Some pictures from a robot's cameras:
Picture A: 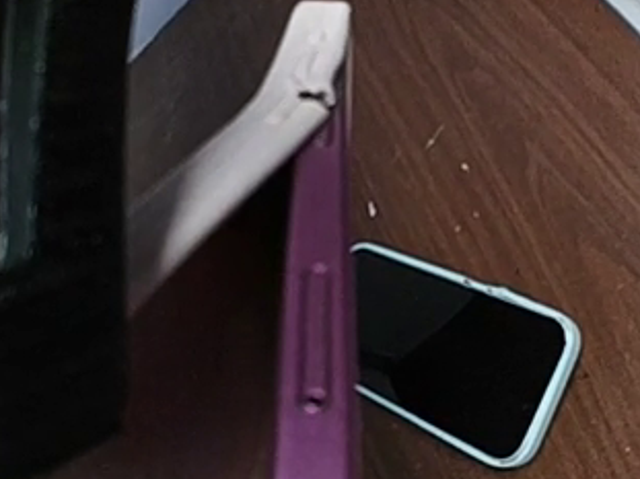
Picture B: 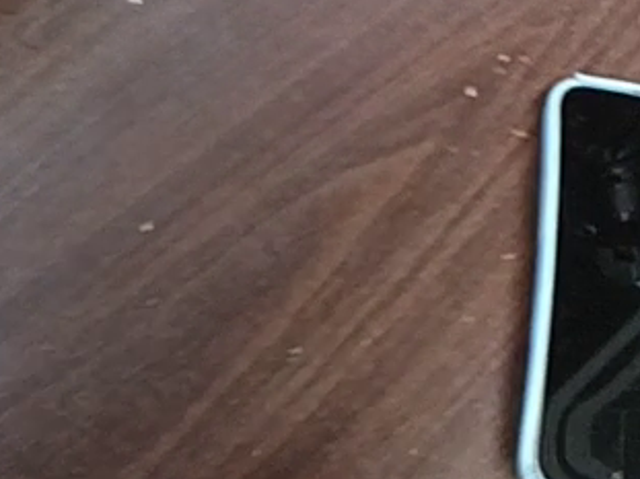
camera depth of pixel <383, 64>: 26 cm
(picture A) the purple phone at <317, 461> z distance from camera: 6 cm
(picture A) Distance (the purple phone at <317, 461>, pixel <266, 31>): 53 cm
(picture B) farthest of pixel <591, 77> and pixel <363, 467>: Pixel <591, 77>
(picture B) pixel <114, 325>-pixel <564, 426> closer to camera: Pixel <564, 426>
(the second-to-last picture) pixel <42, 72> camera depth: 5 cm
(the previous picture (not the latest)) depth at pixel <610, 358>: 29 cm
